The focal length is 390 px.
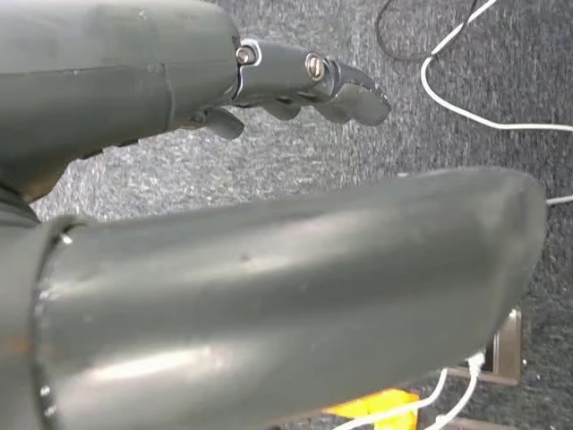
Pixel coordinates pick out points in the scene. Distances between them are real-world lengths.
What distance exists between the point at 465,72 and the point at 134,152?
517 mm

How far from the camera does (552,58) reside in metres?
0.484

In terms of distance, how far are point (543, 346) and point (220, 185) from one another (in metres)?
0.458

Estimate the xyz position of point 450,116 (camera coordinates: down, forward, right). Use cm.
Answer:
(-13.1, 51.1, 21.6)

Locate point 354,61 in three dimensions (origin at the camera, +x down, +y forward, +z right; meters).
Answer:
(-0.226, 0.566, 0.100)

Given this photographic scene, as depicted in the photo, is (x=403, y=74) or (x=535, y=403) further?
(x=403, y=74)

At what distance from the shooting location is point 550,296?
0.440 metres

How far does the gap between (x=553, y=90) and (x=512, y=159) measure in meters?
0.098

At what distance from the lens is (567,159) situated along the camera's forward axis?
462 millimetres

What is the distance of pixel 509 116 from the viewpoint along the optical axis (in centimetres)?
48.8

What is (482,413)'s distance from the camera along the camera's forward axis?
0.437 m

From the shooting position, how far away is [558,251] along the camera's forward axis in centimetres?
44.6

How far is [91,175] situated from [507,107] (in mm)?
642

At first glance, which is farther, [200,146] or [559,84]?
[200,146]

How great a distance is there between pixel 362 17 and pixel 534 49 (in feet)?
0.769

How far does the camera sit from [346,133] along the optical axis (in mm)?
547

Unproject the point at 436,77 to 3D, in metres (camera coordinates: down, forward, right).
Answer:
(-0.187, 0.525, 0.204)

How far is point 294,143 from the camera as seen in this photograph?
56.7 cm

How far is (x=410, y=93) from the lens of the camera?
531 mm

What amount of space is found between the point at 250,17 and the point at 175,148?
24.5cm

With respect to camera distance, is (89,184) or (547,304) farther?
(89,184)
